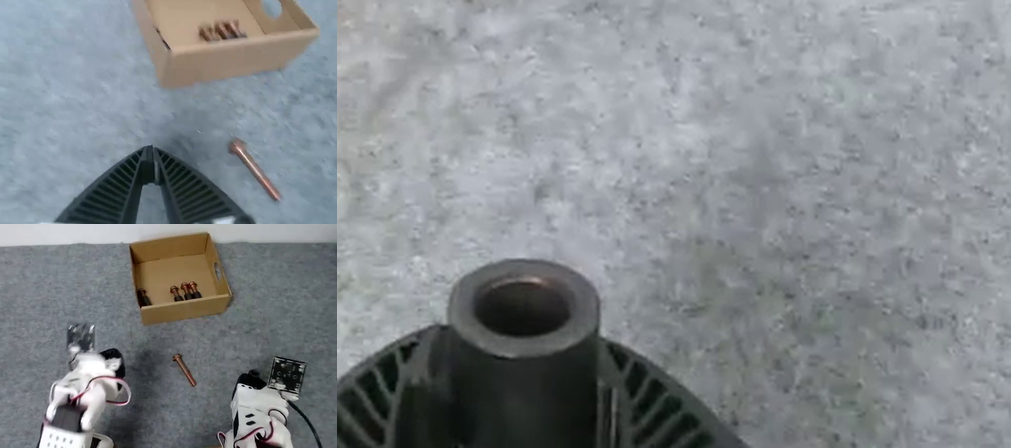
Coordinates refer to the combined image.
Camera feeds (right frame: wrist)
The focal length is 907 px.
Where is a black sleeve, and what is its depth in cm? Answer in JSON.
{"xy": [522, 398], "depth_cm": 11.3}
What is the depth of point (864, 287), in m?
0.247
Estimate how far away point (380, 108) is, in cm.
27.6
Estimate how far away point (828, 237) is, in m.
0.254
